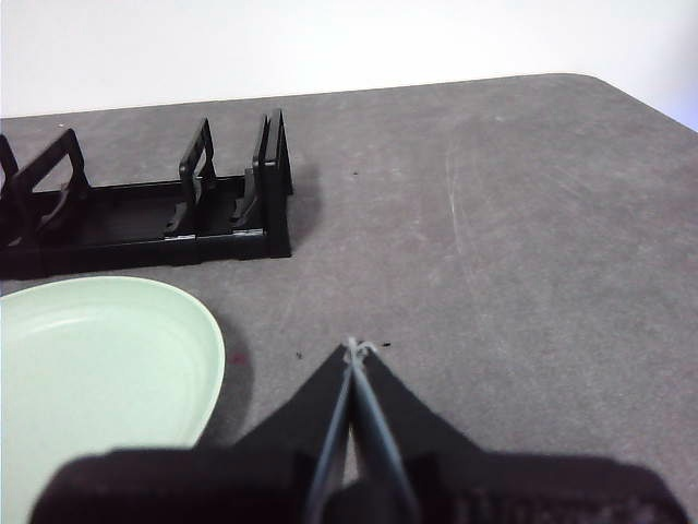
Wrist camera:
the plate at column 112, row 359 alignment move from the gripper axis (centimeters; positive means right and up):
-15, -9
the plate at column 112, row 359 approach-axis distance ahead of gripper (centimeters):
14
